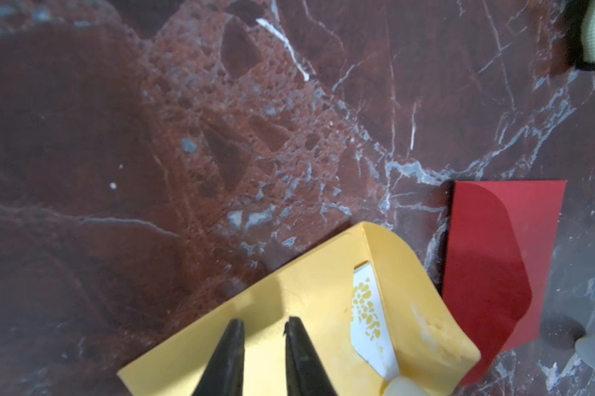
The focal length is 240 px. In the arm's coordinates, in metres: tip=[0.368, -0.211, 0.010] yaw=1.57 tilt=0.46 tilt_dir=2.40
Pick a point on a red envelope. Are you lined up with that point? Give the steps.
Red envelope: at (504, 217)
Spot straight below the gripper: (260, 322)
Offset right in the image ≈ 0.119 m
Offset up in the image ≈ 0.036 m
Image right, in the arm's axes = (cos(yaw), sin(yaw)) = (cos(1.57), sin(1.57)) = (0.001, 1.000)
Image up, in the arm's axes = (-sin(yaw), cos(yaw)) = (-1.000, 0.001)
Move = offset right × image right + offset up × image up = 0.119 × (0.001, 1.000) + 0.036 × (-1.000, 0.001) = (-0.036, 0.119) m
New position = tip + move = (0.368, -0.211) + (-0.036, 0.119) = (0.332, -0.092) m
Length of the move = √((-0.036)² + 0.119²) = 0.124 m
Lined up (within 0.02 m)? 0.124 ≥ 0.02, so no
